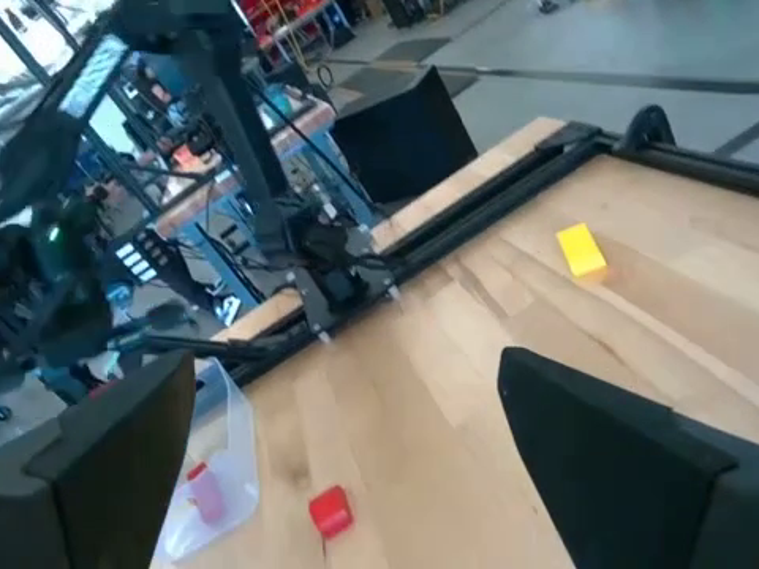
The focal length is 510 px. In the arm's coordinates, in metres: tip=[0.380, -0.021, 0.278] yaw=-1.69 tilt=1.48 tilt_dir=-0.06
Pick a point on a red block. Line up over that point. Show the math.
Red block: pixel (329, 506)
Going straight down, the gripper lands: below the picture
Error right in the picture ≈ -0.163 m
Error up in the picture ≈ 0.215 m
Picture right, in the arm's axes = (cos(yaw), sin(yaw)) = (cos(-1.69), sin(-1.69)) = (-0.119, -0.993)
Picture up, in the arm's axes = (-sin(yaw), cos(yaw)) = (0.993, -0.119)
Move = error right · picture right + error up · picture up = -0.163 · (-0.119, -0.993) + 0.215 · (0.993, -0.119) = (0.233, 0.136) m
New position = tip + move = (0.380, -0.021) + (0.233, 0.136) = (0.613, 0.115) m
Distance to move = √(0.233² + 0.136²) = 0.270 m
Lined up before moving (within 0.02 m)? 0.270 ≥ 0.02, so no
